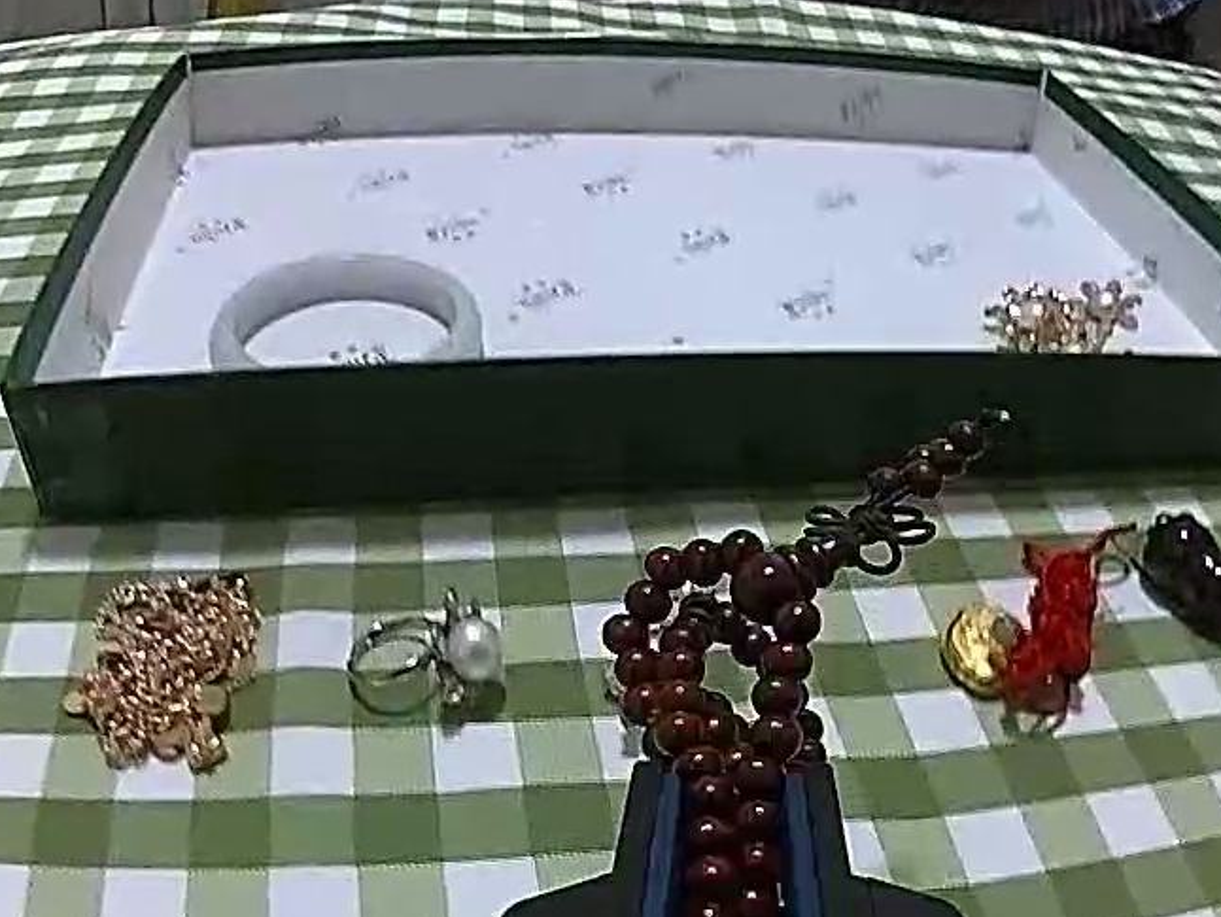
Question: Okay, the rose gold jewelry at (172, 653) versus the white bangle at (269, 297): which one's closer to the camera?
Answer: the rose gold jewelry

